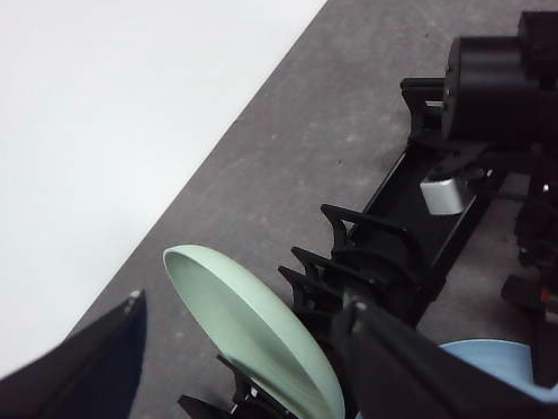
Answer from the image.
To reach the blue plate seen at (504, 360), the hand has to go right.
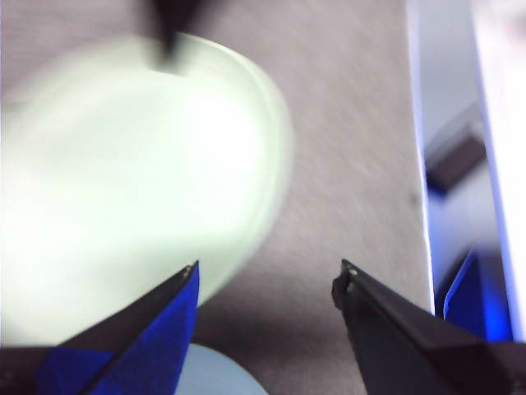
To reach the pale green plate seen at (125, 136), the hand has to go left.
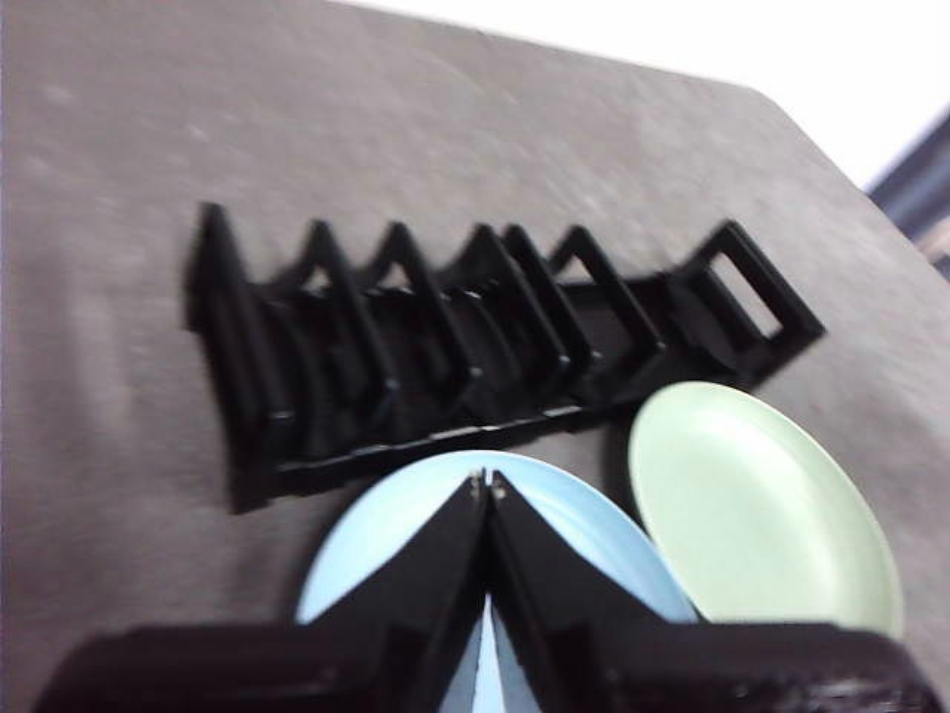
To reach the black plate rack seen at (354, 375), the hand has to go left.
